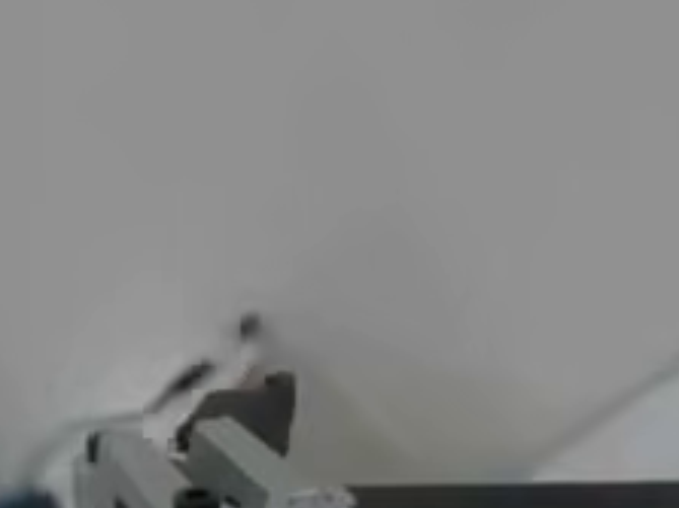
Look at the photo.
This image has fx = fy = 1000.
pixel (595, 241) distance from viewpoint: 67.7 cm
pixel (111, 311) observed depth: 78.6 cm
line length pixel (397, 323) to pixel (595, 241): 15.4 cm
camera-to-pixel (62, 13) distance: 72.7 cm
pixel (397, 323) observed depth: 73.0 cm
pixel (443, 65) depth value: 66.9 cm
